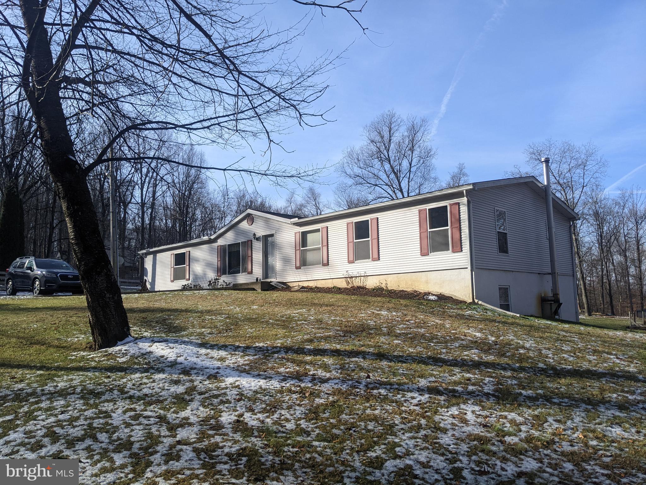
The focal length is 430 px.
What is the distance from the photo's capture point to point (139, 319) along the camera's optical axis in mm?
9414

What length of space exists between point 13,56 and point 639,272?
46867 mm

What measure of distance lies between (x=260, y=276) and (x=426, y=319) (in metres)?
11.6

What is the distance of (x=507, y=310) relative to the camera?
14.4 m

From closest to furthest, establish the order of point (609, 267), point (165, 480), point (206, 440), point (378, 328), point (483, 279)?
point (165, 480) → point (206, 440) → point (378, 328) → point (483, 279) → point (609, 267)

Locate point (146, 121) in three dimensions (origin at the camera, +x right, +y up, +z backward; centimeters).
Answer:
(-246, 169, -604)

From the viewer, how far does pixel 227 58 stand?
4.92 metres

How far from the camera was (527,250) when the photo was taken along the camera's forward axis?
52.2 ft

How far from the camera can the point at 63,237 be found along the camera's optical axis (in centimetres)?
3534

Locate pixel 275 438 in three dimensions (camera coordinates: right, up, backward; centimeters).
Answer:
(-42, -172, -381)

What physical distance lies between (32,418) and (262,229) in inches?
634

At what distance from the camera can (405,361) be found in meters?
6.27

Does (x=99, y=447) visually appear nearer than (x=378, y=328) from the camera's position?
Yes

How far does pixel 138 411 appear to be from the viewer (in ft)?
14.5

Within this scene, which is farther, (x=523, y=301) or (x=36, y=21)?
(x=523, y=301)

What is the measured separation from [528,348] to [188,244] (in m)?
19.3

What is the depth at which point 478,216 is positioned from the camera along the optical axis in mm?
13844

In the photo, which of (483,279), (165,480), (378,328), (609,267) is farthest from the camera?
(609,267)

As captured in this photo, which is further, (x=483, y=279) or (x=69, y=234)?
(x=483, y=279)

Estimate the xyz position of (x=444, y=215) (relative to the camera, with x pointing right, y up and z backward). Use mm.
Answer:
(3961, 868, -14133)

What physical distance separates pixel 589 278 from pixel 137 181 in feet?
155

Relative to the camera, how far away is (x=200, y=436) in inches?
151

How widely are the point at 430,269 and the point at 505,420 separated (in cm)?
1004
